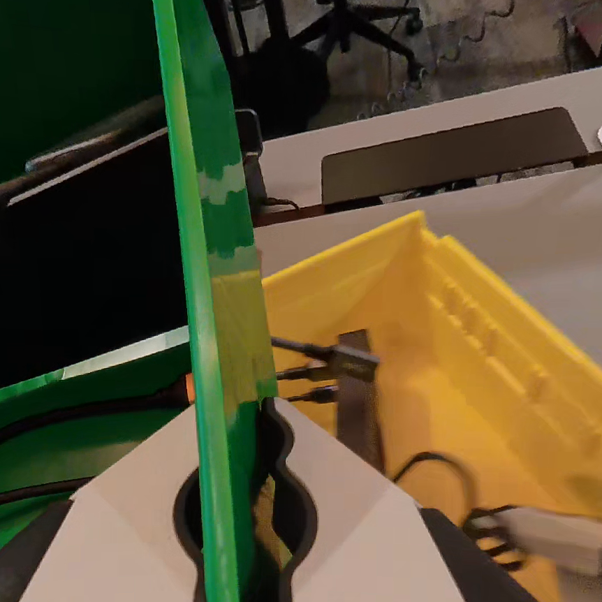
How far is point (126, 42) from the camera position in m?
0.28

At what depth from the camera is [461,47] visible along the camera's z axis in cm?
258.5

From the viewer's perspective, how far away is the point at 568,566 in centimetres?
22.7

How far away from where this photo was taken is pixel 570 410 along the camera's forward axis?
1.025 feet

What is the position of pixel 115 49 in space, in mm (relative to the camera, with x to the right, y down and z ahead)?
(-82, -102, 276)

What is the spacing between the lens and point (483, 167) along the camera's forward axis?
637 millimetres

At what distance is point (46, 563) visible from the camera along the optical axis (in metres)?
0.07

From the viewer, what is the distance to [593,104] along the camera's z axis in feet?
2.24

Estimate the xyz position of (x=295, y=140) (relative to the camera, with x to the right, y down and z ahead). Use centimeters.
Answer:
(-1.1, -17.8, 76.4)

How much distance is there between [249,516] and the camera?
0.10 metres

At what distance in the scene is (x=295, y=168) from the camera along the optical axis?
28.22 inches

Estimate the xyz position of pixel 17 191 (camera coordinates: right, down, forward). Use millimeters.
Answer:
(-104, -36, 214)
